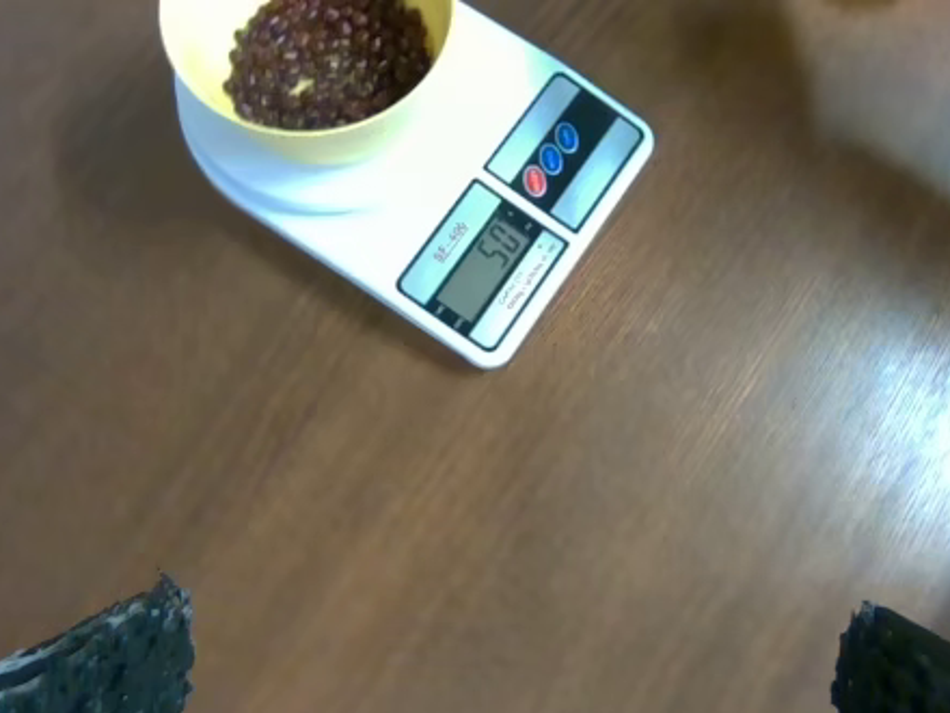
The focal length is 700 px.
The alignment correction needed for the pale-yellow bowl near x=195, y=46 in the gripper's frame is 0.139 m to the left and 0.073 m up.
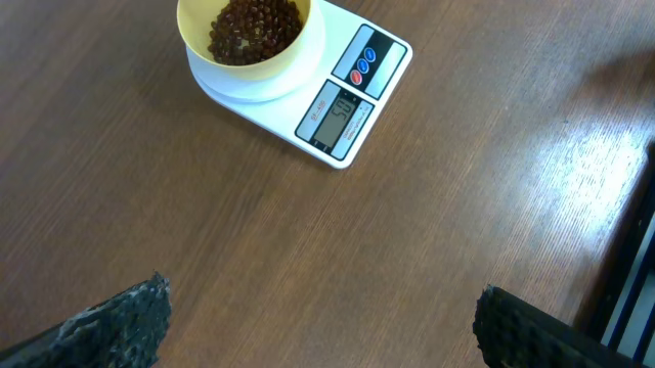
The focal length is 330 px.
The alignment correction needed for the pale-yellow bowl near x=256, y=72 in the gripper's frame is 0.063 m to the left and 0.033 m up.
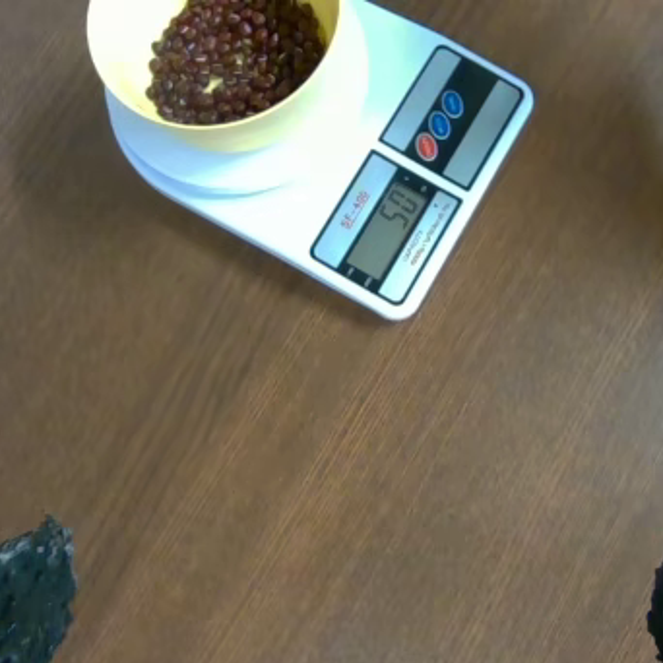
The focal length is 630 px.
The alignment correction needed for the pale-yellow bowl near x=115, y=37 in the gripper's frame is 0.124 m to the left and 0.075 m up.
